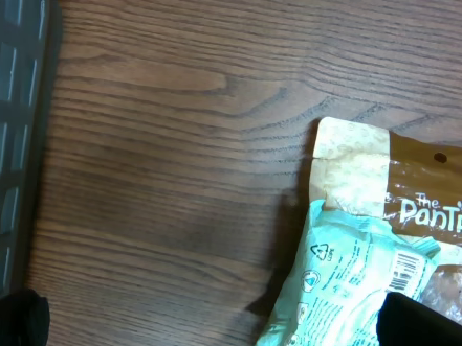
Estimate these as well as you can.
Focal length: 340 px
If the brown Pantree pouch seen at 452,193 is going to bump into the pale green packet seen at 356,264 by moving sideways, it has to move which way in the picture, left or right? Answer: left
For someone behind the camera facing the same way, is the pale green packet seen at 356,264 on their right-hand side? Answer: yes
